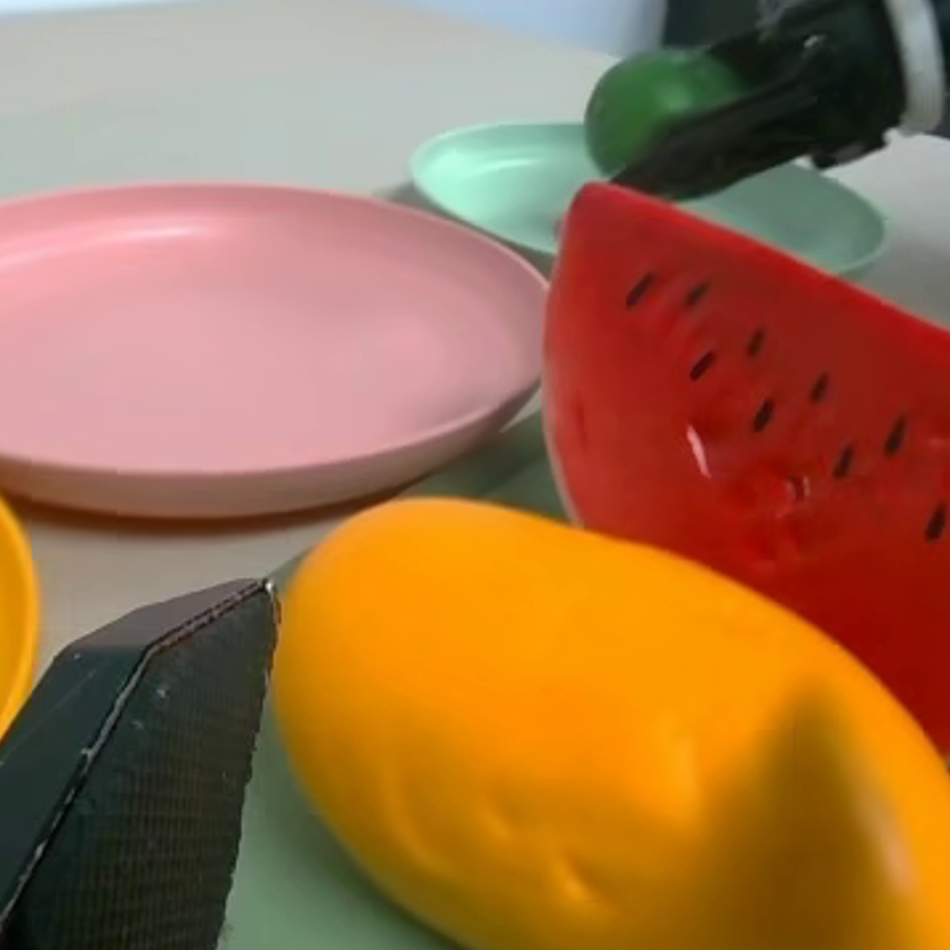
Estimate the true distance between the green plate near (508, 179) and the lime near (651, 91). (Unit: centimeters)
13.9 cm
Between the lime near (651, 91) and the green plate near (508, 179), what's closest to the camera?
the lime
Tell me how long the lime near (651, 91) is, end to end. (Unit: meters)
0.050 m
